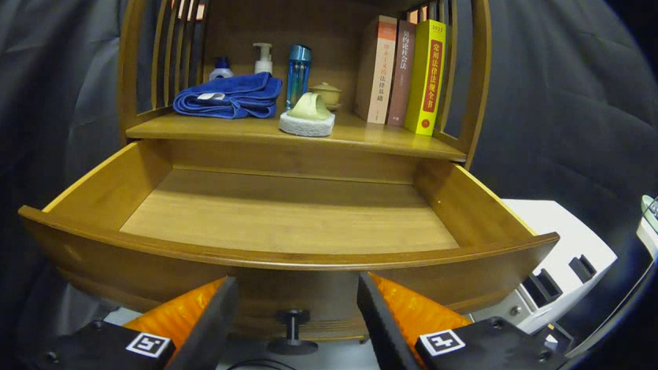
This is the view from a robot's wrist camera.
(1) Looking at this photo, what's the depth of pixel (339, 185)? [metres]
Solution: 0.503 m
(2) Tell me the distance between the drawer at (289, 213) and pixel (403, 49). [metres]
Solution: 0.457 m
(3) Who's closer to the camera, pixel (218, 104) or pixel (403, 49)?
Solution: pixel (218, 104)
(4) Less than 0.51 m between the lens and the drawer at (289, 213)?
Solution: yes
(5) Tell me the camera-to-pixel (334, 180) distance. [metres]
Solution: 0.519 m
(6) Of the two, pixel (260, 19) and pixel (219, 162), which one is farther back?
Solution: pixel (260, 19)
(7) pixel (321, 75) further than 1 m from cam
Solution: no
